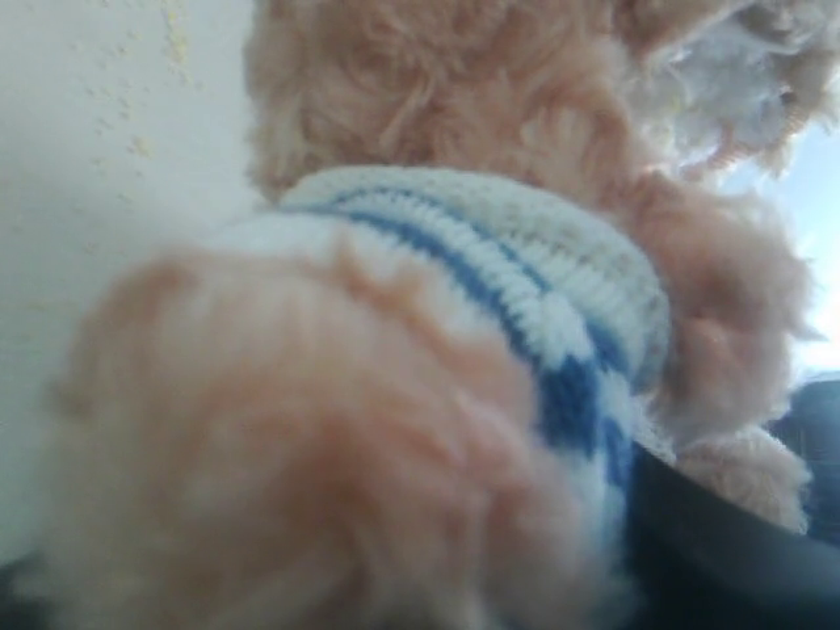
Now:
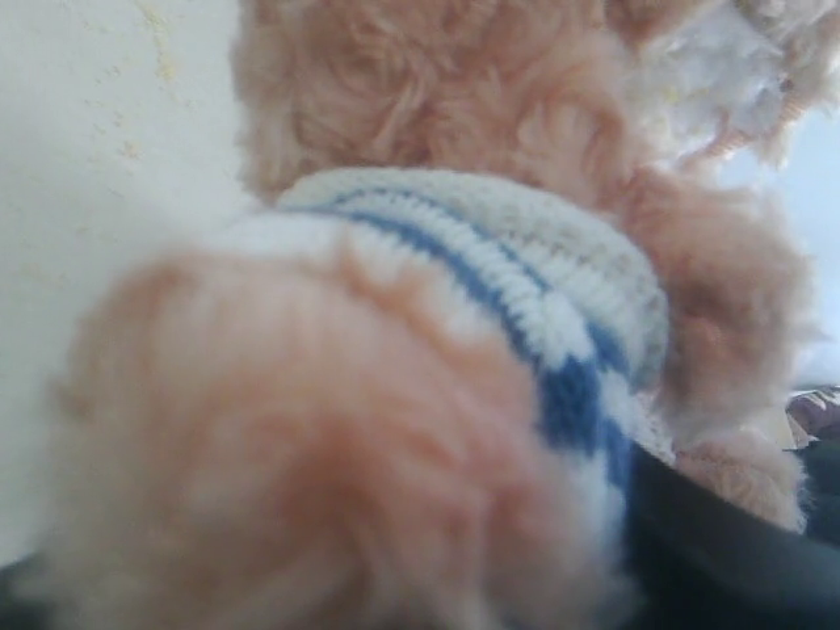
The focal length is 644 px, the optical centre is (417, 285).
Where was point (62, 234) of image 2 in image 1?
[67, 253]
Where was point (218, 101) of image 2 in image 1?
[231, 83]
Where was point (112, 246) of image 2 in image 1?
[122, 263]
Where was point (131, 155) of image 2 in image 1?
[141, 152]
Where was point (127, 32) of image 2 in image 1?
[133, 2]
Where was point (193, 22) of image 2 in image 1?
out of view
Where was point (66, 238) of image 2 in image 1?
[71, 258]
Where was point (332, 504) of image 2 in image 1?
moved
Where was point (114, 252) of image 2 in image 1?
[125, 270]
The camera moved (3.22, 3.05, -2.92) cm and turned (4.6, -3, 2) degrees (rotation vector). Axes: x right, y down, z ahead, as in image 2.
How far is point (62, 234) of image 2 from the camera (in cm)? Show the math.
Same point in image 1: (67, 253)
Lens distortion: small
With the camera's turn undone = (67, 253) rotated by (-4.6, 3, -2) degrees = (110, 316)
Shift in y = 316 - 234 = 82 px
Pixels from centre = 316 - 285 = 31 px
Depth = (focal length * move down - pixels from centre * move ahead) / shift = (644 * 3.05 - 31 * (-2.92)) / 82 = (1964.2 - (-90.52)) / 82 = 2054.72 / 82 = 25.1 cm
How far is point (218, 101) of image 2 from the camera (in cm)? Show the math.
Same point in image 1: (231, 83)
Lens distortion: small
With the camera's turn undone = (231, 83) rotated by (-4.6, 3, -2) degrees = (265, 147)
Shift in x = 265 - 218 = 47 px
Pixels from centre = 265 - 417 = -152 px
Depth = (focal length * move right - pixels from centre * move ahead) / shift = (644 * 3.22 - (-152) * (-2.92)) / 47 = (2073.68 - 443.84) / 47 = 1629.84 / 47 = 34.7 cm
